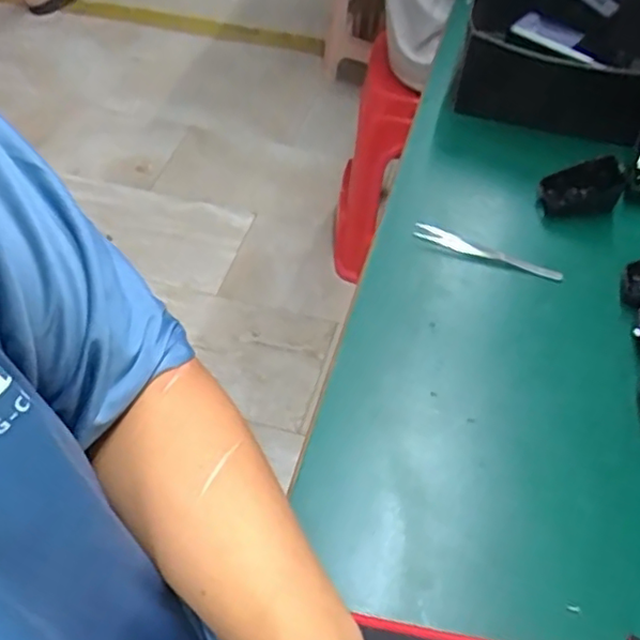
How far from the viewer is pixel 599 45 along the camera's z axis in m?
0.68

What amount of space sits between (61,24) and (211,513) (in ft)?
5.81

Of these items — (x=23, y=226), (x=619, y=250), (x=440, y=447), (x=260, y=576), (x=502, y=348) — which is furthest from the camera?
(x=619, y=250)

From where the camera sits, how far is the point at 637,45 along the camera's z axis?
671mm

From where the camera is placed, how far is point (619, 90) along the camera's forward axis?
1.878ft

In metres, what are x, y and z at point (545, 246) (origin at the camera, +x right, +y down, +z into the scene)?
(0.199, -0.065, 0.551)

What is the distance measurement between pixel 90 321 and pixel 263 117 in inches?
60.99

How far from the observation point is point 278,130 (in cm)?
173.9

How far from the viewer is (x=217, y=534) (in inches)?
13.34

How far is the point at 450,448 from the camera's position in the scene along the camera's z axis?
0.44 metres

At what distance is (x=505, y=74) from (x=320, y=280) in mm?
840

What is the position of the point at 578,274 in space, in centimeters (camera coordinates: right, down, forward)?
(22.0, -3.9, 52.8)

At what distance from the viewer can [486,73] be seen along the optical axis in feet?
2.10

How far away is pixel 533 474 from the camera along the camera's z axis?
422mm

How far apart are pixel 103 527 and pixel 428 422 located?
0.24m

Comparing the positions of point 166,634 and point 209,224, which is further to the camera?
point 209,224

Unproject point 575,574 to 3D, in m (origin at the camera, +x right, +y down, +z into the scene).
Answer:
(0.159, 0.158, 0.378)

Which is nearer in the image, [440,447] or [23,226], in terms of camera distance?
[23,226]

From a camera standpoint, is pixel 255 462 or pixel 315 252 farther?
pixel 315 252

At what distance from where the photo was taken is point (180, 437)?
36.4 centimetres

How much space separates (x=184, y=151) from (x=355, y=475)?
137.5cm

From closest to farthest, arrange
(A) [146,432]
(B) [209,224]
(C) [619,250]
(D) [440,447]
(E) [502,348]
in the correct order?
(A) [146,432], (D) [440,447], (E) [502,348], (C) [619,250], (B) [209,224]

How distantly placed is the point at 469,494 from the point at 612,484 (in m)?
0.10
